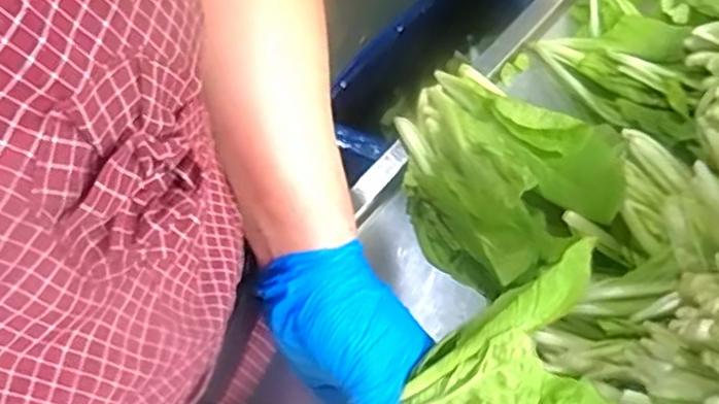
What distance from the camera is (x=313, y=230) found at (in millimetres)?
344

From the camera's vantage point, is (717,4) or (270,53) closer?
(270,53)

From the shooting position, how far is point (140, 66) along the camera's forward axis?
0.212m

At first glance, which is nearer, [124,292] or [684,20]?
[124,292]

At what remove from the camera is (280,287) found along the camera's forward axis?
0.345 meters

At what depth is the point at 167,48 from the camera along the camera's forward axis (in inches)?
8.76

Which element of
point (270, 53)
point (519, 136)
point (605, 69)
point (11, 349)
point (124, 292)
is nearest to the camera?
point (11, 349)

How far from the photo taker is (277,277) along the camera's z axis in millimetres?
346

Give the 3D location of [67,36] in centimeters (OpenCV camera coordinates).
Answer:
(-8.4, -4.8, 19.0)

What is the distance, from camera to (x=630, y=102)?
0.570 metres

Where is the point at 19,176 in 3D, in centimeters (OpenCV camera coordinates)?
(-9.5, -0.7, 18.4)

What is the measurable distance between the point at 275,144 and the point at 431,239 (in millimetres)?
234

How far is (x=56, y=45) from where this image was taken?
187mm

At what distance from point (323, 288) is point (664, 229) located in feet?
0.866

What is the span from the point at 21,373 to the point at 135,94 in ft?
0.318

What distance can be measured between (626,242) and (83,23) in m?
0.402

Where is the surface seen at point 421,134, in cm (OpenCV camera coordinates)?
(5.1, -5.5, 54.3)

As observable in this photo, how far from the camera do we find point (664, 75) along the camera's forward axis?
56.3cm

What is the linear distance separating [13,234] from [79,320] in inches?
1.97

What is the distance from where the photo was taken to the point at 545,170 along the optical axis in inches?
19.48

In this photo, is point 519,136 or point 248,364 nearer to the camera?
point 248,364

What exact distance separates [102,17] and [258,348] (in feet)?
0.893

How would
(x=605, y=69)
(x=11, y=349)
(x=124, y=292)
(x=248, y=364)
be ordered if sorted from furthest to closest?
(x=605, y=69) > (x=248, y=364) > (x=124, y=292) > (x=11, y=349)
